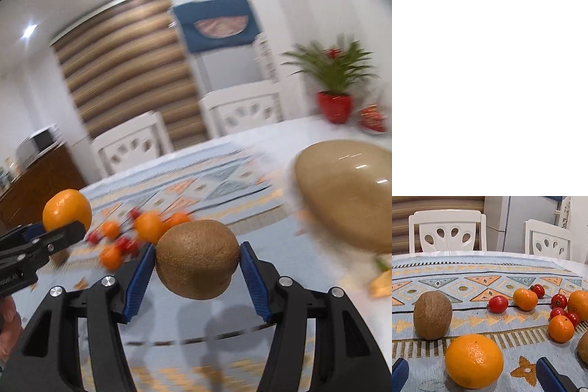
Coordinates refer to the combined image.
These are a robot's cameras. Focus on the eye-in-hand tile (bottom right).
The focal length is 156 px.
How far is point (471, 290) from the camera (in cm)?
30.1
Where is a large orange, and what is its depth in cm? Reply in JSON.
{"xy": [474, 361], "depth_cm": 12.5}
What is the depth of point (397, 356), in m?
0.167
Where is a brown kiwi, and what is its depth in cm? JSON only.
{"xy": [432, 316], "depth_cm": 17.0}
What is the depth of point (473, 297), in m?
0.284
